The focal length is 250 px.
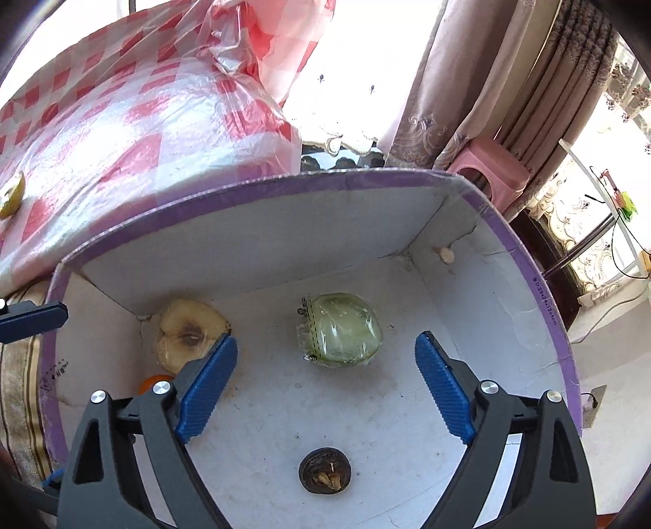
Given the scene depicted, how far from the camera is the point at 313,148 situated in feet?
3.44

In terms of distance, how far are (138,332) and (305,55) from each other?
15.07 inches

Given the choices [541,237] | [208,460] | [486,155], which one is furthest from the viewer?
[541,237]

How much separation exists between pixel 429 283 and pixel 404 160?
0.91 meters

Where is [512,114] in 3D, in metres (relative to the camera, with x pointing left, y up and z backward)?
(-0.934, 0.785, -0.815)

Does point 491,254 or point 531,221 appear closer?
point 491,254

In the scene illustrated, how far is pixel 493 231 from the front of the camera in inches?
6.36

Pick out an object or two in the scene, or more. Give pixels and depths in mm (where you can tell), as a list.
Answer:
- wrapped green fruit (342, 330): 175 mm
- wrapped brown cut fruit (187, 334): 162 mm
- red-and-white checked plastic cloth (122, 114)
- pink stool (488, 167): 725 mm
- small dark fruit (324, 471): 139 mm

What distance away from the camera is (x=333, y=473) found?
138mm

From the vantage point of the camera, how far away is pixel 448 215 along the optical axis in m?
0.20

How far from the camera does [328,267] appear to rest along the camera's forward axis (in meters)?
0.23

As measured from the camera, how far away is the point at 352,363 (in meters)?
0.17

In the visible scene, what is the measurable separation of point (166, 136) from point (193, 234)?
0.336 ft

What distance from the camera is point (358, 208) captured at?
6.85 inches

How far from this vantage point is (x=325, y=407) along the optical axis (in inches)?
7.15

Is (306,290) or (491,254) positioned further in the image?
(306,290)

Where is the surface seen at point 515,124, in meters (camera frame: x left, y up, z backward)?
(-0.962, 0.743, -0.841)

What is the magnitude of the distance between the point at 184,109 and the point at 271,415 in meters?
0.29
